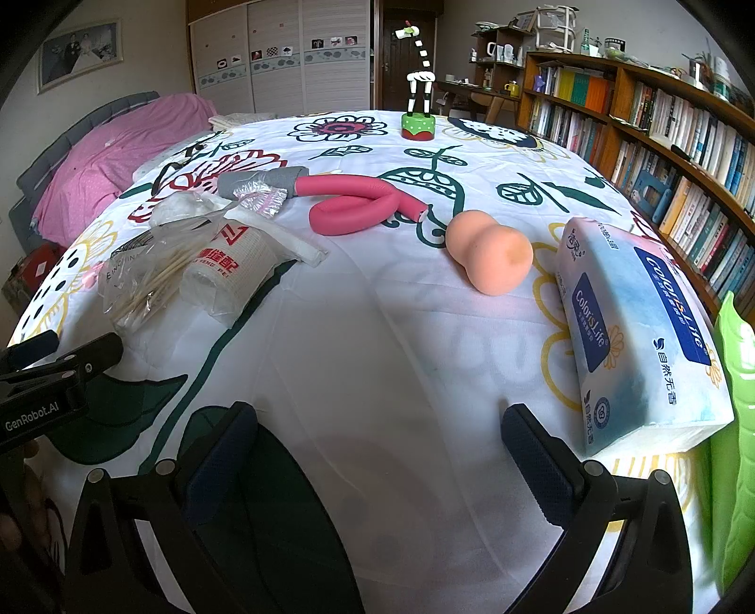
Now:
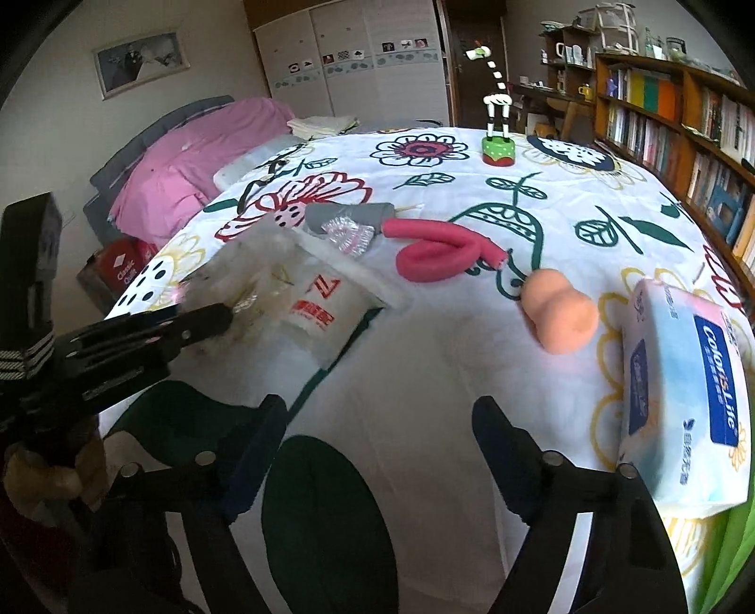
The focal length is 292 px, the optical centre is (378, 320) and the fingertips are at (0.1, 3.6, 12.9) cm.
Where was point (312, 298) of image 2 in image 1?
[216, 245]
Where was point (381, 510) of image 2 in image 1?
[318, 493]
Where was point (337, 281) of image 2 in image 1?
[245, 227]
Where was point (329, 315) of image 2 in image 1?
[233, 261]
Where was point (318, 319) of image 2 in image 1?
[221, 266]
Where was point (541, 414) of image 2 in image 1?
[486, 356]
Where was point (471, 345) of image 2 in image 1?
[394, 290]
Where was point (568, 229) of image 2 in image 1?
[490, 190]
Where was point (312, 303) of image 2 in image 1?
[216, 249]
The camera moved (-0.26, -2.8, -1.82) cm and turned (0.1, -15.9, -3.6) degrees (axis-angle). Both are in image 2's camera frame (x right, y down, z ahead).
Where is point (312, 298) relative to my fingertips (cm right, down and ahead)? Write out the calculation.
Match in image 1: (216, 245)
Lens distortion: too large to triangulate
Depth by eye ≈ 15.8 cm
Right of the camera = (x − centre x) × depth ÷ focal length = (312 − 378) × 15.8 ÷ 292 = -3.6 cm
Down from the camera = (y − centre y) × depth ÷ focal length = (298 − 320) × 15.8 ÷ 292 = -1.2 cm
From the fingertips = (right, down, depth) − fingertips = (-3.6, -1.2, 15.8) − (0.1, 3.6, 12.9) = (-3.7, -4.8, 2.9) cm
If I closed now, would that point be between the fingertips? no
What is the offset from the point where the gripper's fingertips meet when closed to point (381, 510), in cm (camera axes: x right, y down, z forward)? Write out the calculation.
Match in image 1: (318, 493)
Lens distortion: too large to triangulate
Depth by eye ≈ 11.5 cm
Right of the camera ≈ 0.2 cm
Down from the camera ≈ 8.9 cm
From the fingertips = (right, down, depth) − fingertips = (0.2, 8.9, 11.5) − (0.1, 3.6, 12.9) = (0.1, 5.3, -1.4) cm
If I closed now, would that point be between the fingertips? no
